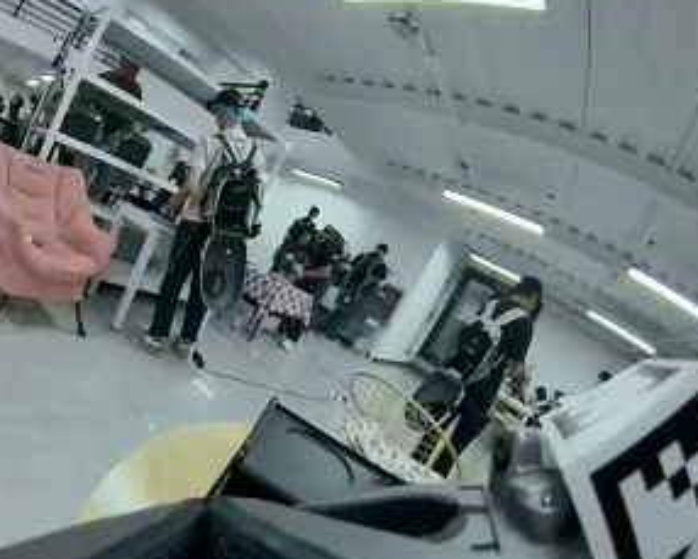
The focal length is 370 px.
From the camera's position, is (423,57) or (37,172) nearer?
(37,172)

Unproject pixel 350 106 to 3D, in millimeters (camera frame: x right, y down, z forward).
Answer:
(98, -1907, 4109)

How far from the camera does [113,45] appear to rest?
6.850ft

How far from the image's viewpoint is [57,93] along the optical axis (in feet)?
6.19

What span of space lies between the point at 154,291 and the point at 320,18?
9.069 ft

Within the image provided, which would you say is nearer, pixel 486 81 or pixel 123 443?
pixel 123 443

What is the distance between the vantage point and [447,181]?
520.4cm

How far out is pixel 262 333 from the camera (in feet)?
12.69

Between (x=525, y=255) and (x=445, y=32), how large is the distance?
3.95 meters

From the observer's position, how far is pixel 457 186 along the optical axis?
5.13m

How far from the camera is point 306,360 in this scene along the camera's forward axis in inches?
149.48

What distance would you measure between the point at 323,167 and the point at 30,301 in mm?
4407

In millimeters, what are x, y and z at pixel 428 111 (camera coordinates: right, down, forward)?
(785, -1522, 3486)

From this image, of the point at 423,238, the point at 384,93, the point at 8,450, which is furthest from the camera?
the point at 423,238

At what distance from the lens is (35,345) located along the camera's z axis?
128.4cm

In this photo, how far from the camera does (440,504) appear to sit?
0.18 metres

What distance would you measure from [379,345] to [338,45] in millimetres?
3743

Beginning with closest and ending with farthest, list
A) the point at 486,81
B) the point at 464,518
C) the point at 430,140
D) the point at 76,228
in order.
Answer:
the point at 464,518 → the point at 76,228 → the point at 486,81 → the point at 430,140

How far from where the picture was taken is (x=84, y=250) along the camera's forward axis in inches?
61.79

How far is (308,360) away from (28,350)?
2886 millimetres

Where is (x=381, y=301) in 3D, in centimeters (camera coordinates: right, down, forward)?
(46.7, 30.6, 548.1)

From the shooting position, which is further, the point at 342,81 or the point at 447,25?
the point at 342,81

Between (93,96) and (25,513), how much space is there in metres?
2.66
